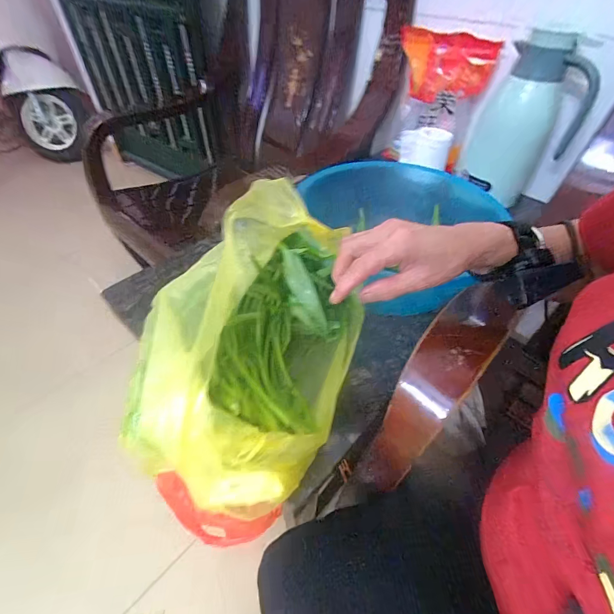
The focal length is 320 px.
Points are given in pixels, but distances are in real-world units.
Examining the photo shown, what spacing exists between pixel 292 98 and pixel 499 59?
0.580 m

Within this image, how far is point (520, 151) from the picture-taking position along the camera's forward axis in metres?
0.631

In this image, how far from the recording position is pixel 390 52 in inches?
29.31

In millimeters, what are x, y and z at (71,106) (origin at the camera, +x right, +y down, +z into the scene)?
(-1376, -1172, 1869)

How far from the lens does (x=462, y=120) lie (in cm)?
71.2

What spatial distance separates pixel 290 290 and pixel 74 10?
195.3 cm

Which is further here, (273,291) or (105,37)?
(105,37)

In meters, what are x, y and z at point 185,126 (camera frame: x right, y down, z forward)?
(-0.512, -0.761, 1.344)

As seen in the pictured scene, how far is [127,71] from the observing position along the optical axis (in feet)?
4.942

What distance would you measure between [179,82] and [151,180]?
2.392ft

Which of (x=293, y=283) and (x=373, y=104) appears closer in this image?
(x=293, y=283)

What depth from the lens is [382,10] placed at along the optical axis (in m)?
0.832

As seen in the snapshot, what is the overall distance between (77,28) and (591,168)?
6.944 feet

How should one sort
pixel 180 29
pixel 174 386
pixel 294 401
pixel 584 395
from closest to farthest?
pixel 584 395 < pixel 174 386 < pixel 294 401 < pixel 180 29

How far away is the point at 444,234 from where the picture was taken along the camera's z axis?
28.9 centimetres

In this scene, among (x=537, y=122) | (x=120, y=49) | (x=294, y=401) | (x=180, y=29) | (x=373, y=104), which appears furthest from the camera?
(x=120, y=49)

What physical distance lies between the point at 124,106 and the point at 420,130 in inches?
65.63

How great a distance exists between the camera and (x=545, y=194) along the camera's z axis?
64.3cm

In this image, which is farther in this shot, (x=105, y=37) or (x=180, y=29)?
(x=105, y=37)

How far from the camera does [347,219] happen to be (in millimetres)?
617

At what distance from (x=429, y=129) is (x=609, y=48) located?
0.310m

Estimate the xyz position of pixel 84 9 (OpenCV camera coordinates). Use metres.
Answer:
(-0.971, -1.297, 1.394)

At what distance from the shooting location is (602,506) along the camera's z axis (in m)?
0.177
